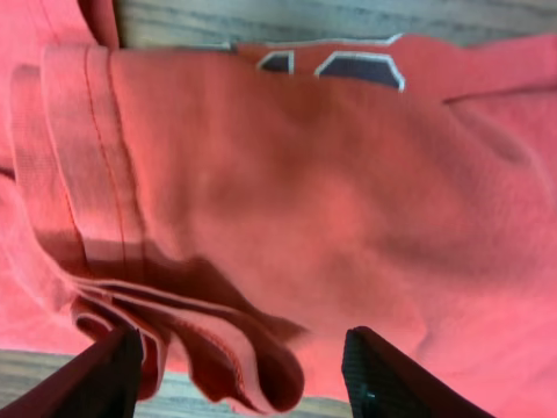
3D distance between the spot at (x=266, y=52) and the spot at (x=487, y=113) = 7.9 cm
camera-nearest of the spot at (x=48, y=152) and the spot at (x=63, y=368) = The spot at (x=63, y=368)
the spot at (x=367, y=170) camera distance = 13.2 cm
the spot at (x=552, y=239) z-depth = 13.8 cm
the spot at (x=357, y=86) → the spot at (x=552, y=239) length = 8.5 cm
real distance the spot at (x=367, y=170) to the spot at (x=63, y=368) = 10.5 cm
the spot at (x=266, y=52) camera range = 13.4 cm
